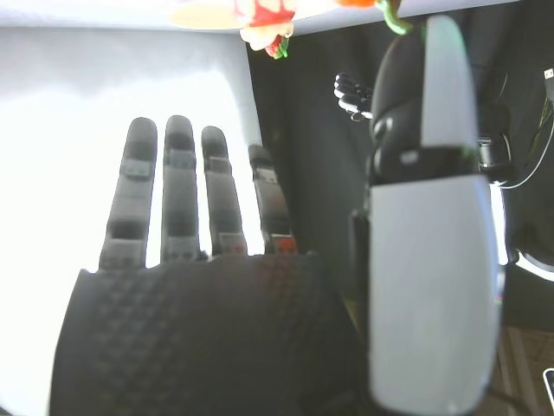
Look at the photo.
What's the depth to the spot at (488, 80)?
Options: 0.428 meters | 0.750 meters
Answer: 0.750 meters
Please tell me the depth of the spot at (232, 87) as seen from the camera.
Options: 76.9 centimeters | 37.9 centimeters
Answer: 76.9 centimeters
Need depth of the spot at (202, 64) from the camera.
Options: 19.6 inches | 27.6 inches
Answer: 27.6 inches
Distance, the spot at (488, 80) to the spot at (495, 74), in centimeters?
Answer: 2.0 centimeters
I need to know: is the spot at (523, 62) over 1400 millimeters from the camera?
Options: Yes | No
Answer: No
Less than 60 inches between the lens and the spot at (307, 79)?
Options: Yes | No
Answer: Yes
